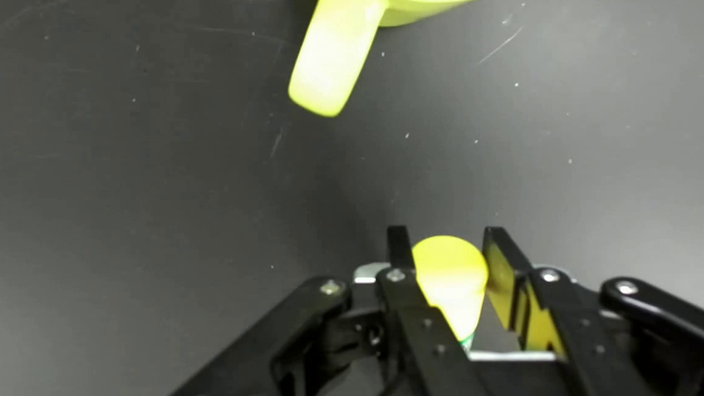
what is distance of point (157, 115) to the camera Around 207 mm.
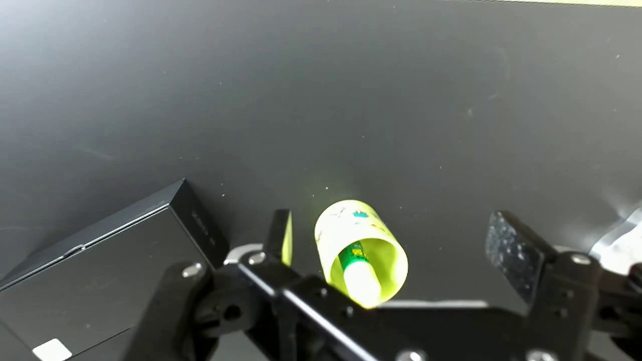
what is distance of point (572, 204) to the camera Around 512 mm.
